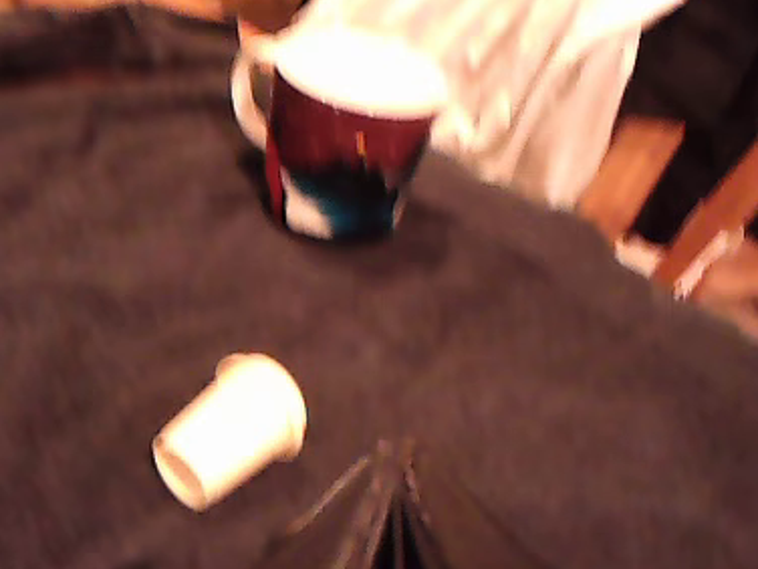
Q: How far are the cup at (347, 132) and the cream capsule at (232, 428) from each other? Roughly is fine. Tell me briefly.
A: It comes to 16 cm.
Q: How wide does the cream capsule measure? Roughly is fine. Tell me briefly.
A: I'd say 3 cm.
Q: What's the physical length of the cream capsule? Roughly is fine. Tell me briefly.
A: It comes to about 5 cm.
